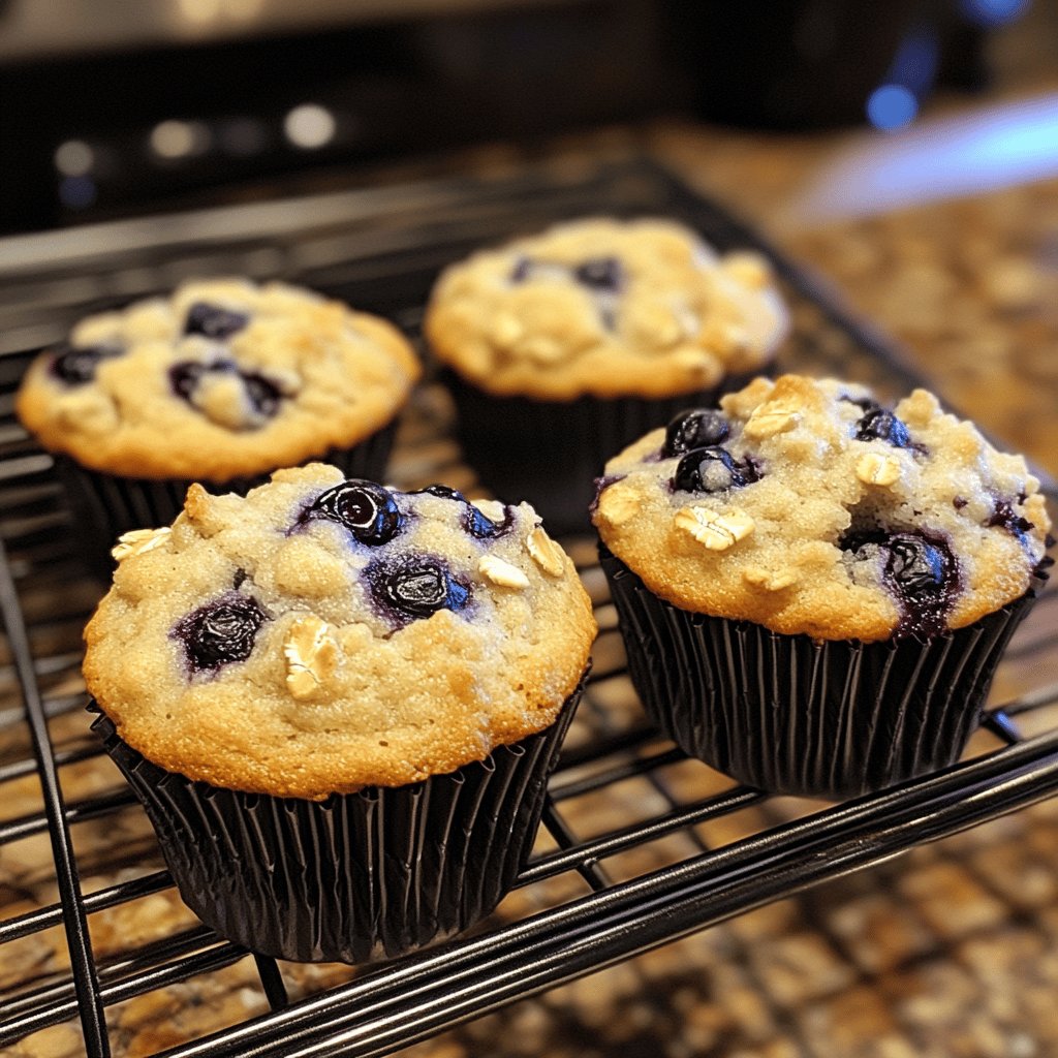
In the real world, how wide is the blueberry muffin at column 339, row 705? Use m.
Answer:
0.071 meters
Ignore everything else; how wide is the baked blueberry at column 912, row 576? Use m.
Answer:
0.011 meters
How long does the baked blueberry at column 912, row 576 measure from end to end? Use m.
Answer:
0.018 meters
